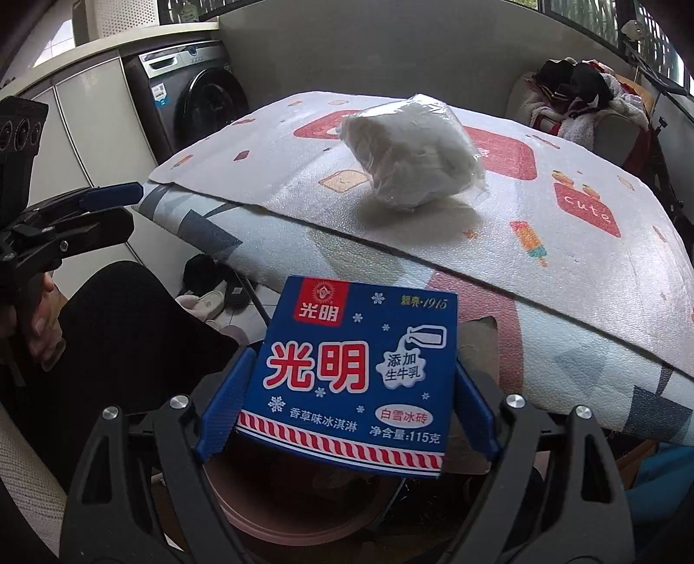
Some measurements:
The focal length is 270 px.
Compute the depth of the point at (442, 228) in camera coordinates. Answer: Around 19.6 centimetres.
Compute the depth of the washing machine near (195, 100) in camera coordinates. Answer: Around 70.4 centimetres.
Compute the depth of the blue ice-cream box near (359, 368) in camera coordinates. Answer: Around 9.9 centimetres.
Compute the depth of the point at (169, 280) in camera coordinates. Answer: Around 77.3 centimetres.
